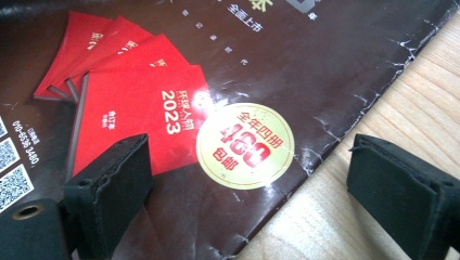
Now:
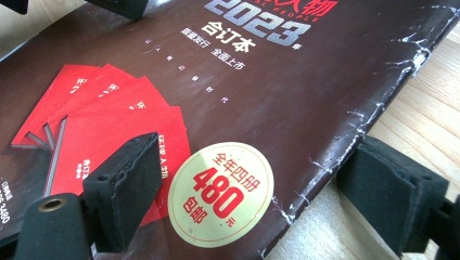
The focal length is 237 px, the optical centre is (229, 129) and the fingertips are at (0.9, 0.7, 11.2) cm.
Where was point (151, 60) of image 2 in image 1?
[166, 14]
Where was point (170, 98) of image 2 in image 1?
[190, 56]
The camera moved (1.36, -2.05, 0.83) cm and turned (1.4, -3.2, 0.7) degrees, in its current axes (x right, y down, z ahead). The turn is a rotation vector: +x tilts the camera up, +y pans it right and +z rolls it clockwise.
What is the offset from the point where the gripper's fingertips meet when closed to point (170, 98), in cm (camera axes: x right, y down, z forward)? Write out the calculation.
Same point in image 1: (190, 56)
Lens distortion: small
Corrected for the turn = (190, 56) rotated by (-1.4, 3.2, -0.7) degrees = (203, 63)
Disparity in y = 63 - 98 = -35 px
Pixels from centre = 63 - 129 = -66 px
Depth = (focal length * move down - pixels from centre * move ahead) / disparity = (237 * (-2.05) - (-66) * 0.83) / (-35) = (-485.85 - (-54.78)) / (-35) = -431.07 / (-35) = 12.3 cm
Right of the camera = (x - centre x) * depth / focal length = (170 - 229) * 12.3 / 237 = -3.1 cm
Down from the camera = (y - centre y) * depth / focal length = (98 - 129) * 12.3 / 237 = -1.6 cm
From the fingertips = (right, down, depth) - fingertips = (-3.1, -1.6, 12.3) - (0.9, 0.7, 11.2) = (-4.0, -2.3, 1.1) cm
Would the fingertips close on that exact spot? no
